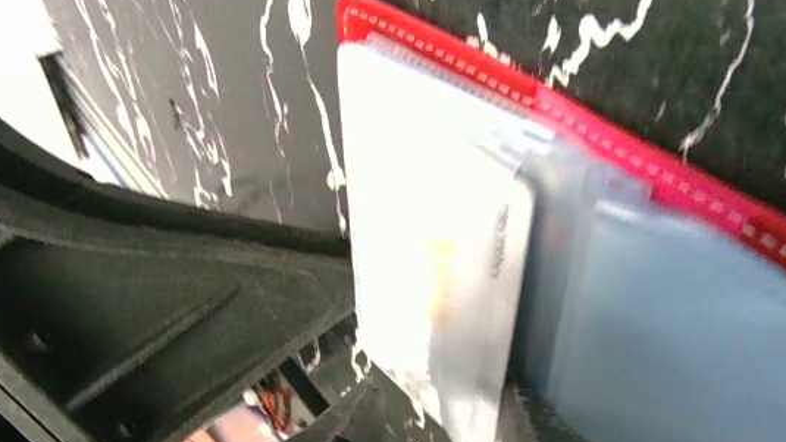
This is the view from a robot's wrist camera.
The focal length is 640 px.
### Going to the white credit card at column 440, row 203 after the wallet, would the gripper head right or left?
left

### If the image were spun a whole turn in its own plane, would the wallet lie to the left or right of the white credit card at column 440, row 203?
right

